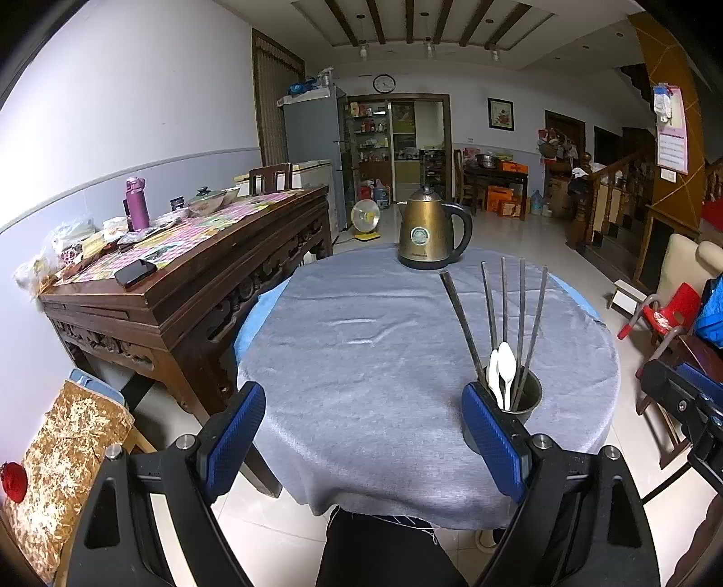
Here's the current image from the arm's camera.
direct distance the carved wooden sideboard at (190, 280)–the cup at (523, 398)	527 millimetres
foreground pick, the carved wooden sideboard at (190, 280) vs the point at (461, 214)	the carved wooden sideboard at (190, 280)
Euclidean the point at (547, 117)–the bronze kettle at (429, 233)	5020 millimetres
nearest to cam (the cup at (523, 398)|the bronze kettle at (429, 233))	the cup
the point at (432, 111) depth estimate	3758 millimetres
